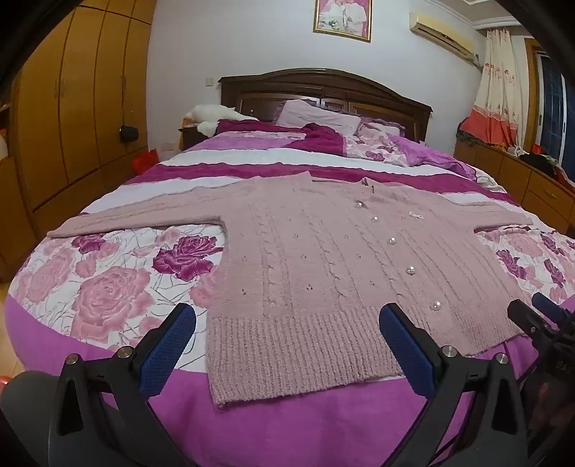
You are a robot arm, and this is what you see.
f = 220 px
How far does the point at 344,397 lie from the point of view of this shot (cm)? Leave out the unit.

13.3

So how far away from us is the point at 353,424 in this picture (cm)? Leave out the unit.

11.5

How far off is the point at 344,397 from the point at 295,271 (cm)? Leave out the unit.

13.4

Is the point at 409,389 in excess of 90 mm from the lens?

yes

